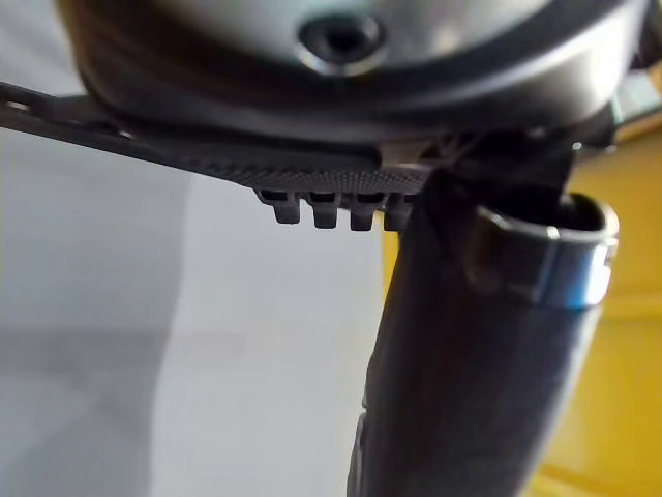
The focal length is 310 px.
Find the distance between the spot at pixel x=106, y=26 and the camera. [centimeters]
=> 4.2 centimetres.
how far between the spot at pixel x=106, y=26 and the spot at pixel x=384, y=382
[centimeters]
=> 7.4 centimetres.
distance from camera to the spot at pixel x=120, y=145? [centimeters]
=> 12.7 centimetres.
